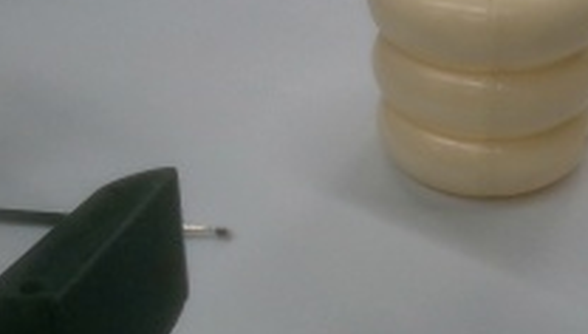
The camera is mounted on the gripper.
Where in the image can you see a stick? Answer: (7, 213)
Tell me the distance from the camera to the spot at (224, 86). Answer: 38.5 centimeters
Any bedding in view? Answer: no
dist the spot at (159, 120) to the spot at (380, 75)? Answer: 14.9 centimeters
